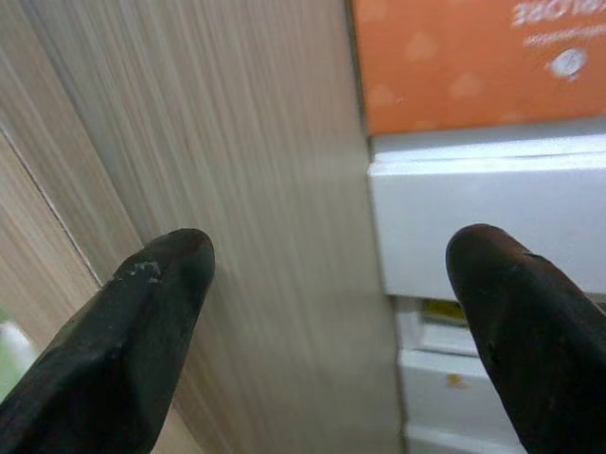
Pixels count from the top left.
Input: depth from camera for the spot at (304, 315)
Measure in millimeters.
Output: ~195 millimeters
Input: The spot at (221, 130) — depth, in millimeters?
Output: ~125 millimeters
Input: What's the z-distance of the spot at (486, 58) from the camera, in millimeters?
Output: ~253 millimeters
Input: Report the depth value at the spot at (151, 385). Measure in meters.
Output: ~0.067 meters
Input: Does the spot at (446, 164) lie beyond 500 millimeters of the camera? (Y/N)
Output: N
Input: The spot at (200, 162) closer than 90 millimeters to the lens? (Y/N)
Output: N
